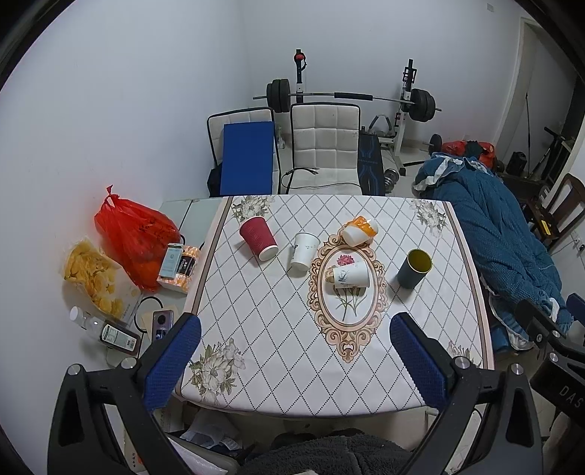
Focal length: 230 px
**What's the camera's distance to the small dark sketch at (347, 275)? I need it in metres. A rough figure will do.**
0.55 metres or so.

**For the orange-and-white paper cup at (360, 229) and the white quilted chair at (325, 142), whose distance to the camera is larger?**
I'd go with the white quilted chair.

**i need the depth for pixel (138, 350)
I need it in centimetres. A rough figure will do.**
About 49 centimetres.

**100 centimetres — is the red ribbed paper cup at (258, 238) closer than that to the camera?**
Yes.

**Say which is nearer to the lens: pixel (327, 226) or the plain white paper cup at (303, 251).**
The plain white paper cup at (303, 251), it seems.

